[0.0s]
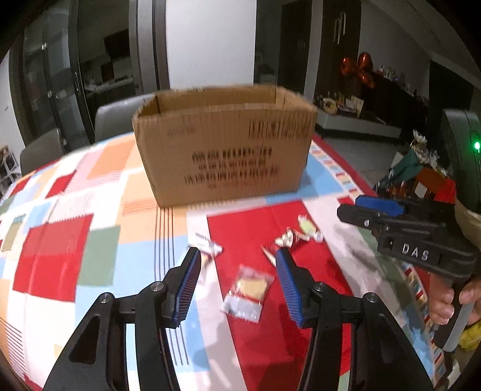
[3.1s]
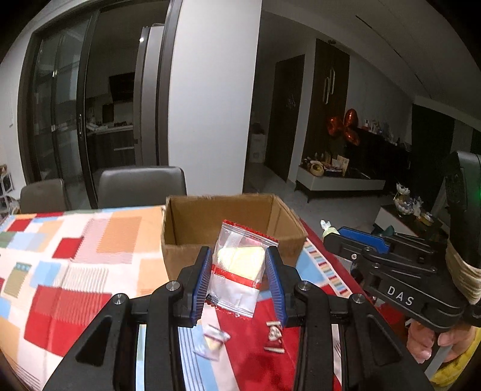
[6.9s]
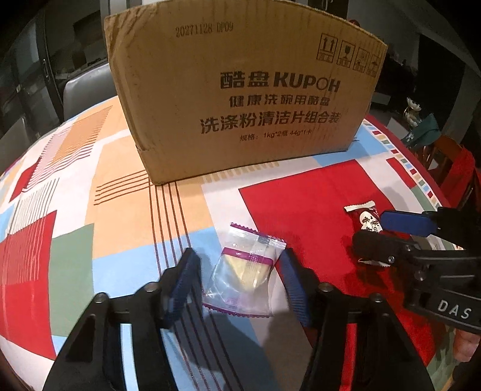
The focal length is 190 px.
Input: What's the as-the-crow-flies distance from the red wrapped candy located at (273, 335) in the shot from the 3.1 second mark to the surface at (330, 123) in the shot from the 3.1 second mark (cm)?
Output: Approx. 265.0 cm.
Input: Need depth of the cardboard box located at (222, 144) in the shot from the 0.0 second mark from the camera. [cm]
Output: Approx. 21.6 cm.
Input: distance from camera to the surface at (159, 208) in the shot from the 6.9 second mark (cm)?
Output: Approx. 14.9 cm.
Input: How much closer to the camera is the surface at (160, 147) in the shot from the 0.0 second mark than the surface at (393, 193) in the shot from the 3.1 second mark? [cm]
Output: 288.3 cm.
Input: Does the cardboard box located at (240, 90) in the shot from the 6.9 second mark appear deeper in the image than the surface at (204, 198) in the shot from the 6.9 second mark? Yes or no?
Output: No.
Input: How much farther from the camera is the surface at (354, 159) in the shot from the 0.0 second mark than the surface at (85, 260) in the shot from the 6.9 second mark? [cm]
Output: 174.0 cm.
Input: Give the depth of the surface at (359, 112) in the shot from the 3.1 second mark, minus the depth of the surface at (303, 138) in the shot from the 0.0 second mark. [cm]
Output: 204.1 cm.
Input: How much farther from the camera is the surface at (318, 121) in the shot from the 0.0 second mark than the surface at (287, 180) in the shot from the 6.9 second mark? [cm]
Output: 184.8 cm.
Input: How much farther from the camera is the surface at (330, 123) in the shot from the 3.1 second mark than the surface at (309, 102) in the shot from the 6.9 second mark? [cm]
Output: 203.8 cm.
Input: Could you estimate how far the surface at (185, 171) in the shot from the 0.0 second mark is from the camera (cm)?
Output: Approx. 23.5 cm.
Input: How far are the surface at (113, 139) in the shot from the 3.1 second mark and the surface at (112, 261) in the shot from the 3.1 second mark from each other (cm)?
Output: Approx. 317.5 cm.
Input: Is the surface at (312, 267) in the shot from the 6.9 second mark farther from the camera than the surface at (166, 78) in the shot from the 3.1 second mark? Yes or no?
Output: No.
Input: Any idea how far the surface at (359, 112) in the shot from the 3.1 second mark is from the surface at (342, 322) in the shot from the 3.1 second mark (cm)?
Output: Approx. 332.2 cm.
